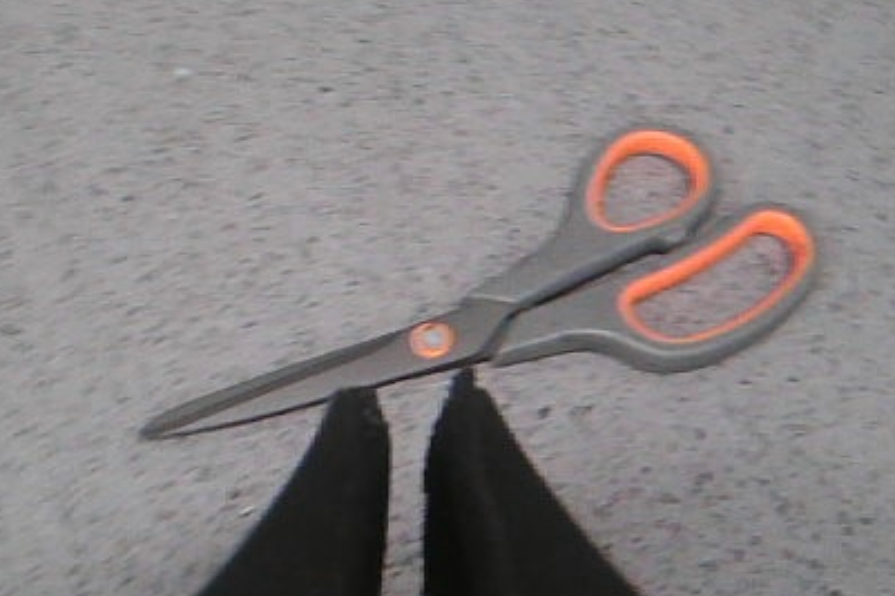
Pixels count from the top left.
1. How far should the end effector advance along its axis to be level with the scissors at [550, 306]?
7.1 in.
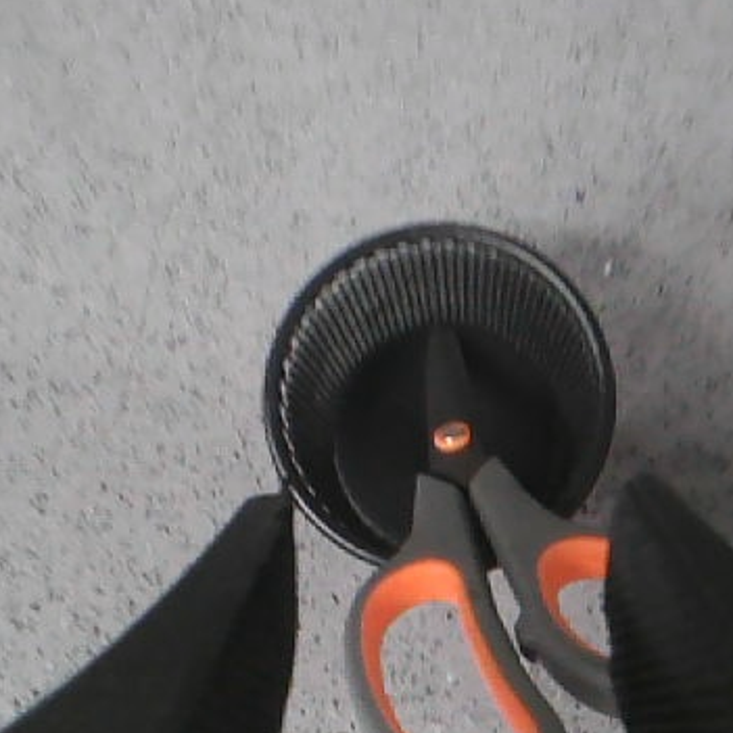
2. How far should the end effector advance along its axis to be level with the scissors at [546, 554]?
3.5 in.
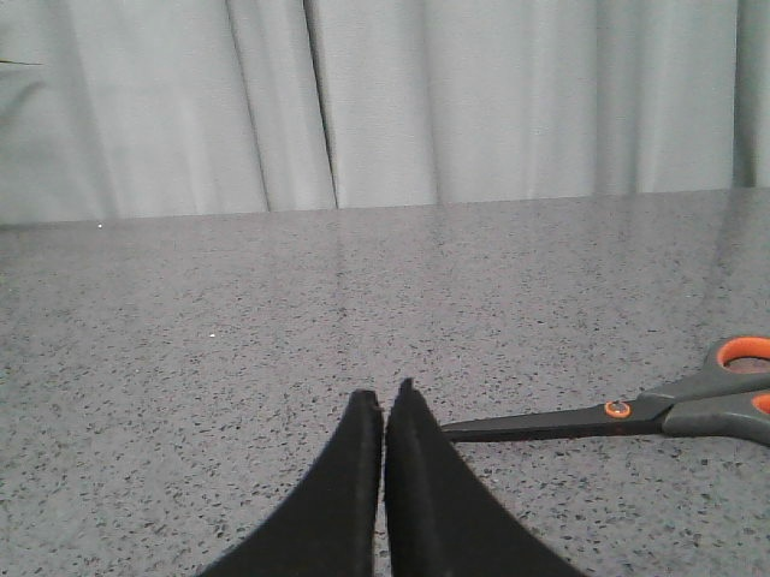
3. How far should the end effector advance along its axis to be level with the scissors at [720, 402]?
4.8 in.
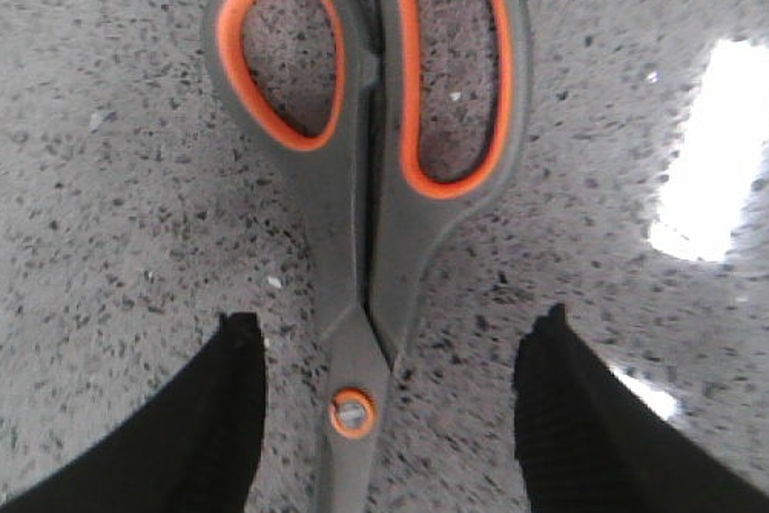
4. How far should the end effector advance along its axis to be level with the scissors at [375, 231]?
2.4 in.
